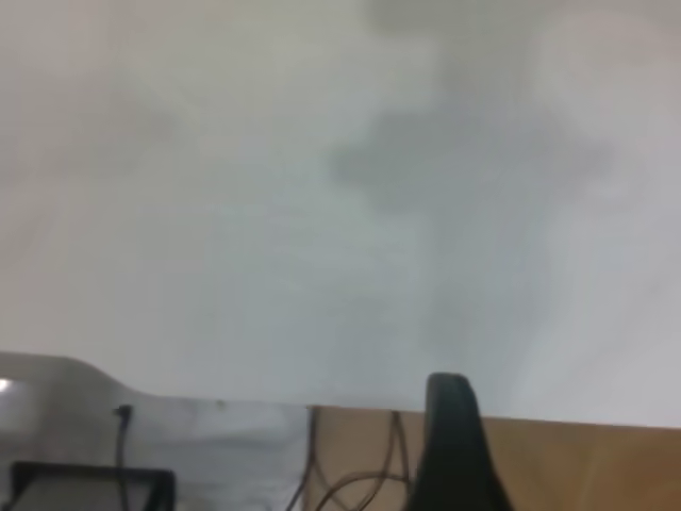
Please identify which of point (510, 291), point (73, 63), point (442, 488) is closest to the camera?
point (442, 488)

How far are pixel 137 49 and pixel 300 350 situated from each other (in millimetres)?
204

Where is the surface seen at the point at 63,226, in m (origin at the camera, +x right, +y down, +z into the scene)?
(-0.163, -0.021, 0.391)

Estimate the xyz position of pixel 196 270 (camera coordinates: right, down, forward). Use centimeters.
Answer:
(-8.6, 0.6, 40.1)

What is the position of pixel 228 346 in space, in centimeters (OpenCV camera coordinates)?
(-6.9, 5.5, 41.7)

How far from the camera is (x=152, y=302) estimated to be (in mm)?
407

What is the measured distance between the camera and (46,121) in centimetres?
37.3

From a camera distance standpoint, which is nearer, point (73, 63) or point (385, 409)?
point (73, 63)

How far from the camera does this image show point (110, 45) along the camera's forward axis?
0.36 meters

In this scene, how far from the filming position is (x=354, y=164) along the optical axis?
38.2 cm

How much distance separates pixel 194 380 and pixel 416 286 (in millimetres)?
157

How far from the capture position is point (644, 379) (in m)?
0.43

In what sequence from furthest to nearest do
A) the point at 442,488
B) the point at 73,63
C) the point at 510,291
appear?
the point at 510,291 > the point at 73,63 > the point at 442,488

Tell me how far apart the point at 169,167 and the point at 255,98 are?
0.07m

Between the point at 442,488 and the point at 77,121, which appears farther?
the point at 77,121

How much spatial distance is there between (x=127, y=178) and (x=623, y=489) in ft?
3.61

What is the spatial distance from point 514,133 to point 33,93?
0.901 ft

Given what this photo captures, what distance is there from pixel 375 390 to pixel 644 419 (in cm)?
18.2

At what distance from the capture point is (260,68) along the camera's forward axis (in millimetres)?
365

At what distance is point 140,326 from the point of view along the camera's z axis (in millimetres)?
412

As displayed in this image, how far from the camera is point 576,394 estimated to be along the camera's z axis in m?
0.43

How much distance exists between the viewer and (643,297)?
0.41 metres
